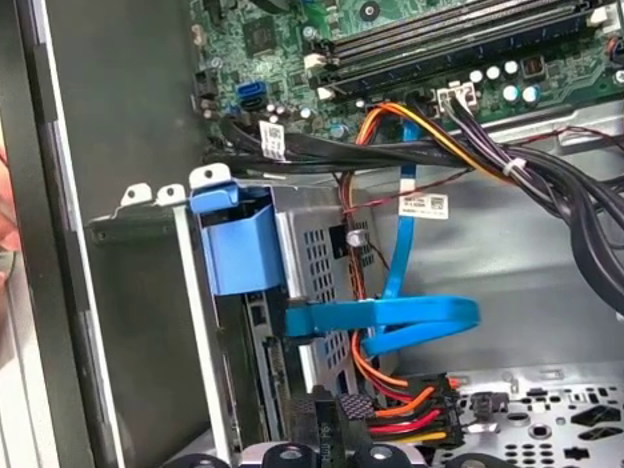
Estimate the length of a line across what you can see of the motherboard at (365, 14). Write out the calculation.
Physical span ≈ 25.3 cm
Edges: (191, 14), (619, 14)
Apparent span = 619 - 191 = 428 px
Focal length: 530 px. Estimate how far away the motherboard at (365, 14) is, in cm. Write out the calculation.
Distance = focal length * physical span / apparent span = 530 * 25.3 / 428 = 31.3 cm
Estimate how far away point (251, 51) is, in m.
0.34
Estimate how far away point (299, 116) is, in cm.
32.8
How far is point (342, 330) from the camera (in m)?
0.22
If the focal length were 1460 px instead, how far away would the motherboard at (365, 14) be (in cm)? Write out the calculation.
Distance = focal length * physical span / apparent span = 1460 * 25.3 / 428 = 86.3 cm
